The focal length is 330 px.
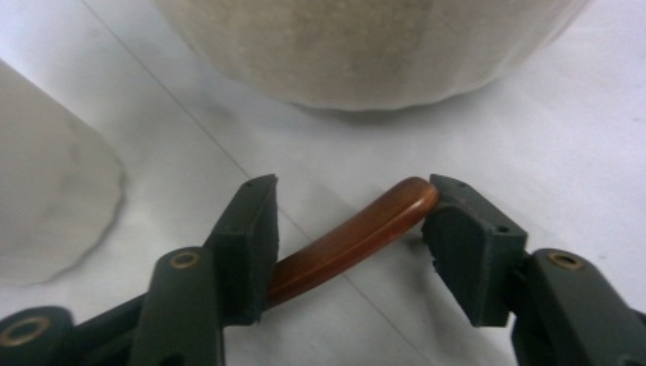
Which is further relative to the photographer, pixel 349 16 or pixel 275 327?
pixel 275 327

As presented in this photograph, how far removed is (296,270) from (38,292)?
3.90 inches

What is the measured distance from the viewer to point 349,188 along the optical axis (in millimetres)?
118

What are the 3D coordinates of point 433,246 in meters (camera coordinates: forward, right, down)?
(0.096, 0.032, 0.018)

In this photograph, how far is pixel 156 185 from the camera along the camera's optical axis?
0.13 metres

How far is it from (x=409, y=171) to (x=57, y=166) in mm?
109

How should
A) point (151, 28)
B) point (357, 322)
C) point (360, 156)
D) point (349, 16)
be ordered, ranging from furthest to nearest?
point (151, 28)
point (360, 156)
point (357, 322)
point (349, 16)

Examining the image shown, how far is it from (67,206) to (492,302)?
117 millimetres

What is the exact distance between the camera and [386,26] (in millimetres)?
72

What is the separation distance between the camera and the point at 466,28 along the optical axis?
7.4 centimetres

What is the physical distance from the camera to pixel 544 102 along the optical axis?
123 mm

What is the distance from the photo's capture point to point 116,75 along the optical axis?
0.15 m

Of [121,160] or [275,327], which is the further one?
[121,160]

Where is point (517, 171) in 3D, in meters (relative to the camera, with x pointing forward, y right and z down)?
(0.115, 0.068, -0.004)

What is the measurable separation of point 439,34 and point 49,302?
0.15 meters

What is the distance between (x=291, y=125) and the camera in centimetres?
13.0

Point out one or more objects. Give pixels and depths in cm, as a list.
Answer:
- cup (46, 206): 9.2 cm
- handle (343, 244): 8.2 cm

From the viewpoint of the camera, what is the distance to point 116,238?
0.12 meters
